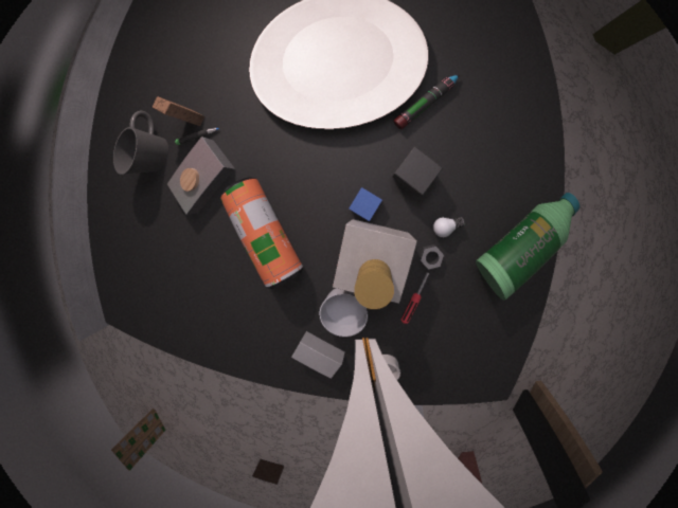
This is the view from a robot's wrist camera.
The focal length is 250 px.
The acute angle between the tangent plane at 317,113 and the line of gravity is 69 degrees.
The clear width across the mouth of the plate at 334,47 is 23 centimetres.
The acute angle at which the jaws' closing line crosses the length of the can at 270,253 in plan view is 62 degrees.
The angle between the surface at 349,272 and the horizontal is 0 degrees.
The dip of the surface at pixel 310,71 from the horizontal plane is 0 degrees.
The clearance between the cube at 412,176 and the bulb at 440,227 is 4 centimetres.
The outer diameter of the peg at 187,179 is 3 centimetres.
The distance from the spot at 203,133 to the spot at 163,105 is 8 centimetres.
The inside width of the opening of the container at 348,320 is 6 centimetres.
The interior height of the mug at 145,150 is 7 centimetres.
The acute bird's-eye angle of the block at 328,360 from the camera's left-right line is 29 degrees.
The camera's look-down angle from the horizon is 75 degrees.
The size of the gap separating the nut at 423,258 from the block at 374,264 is 2 centimetres.
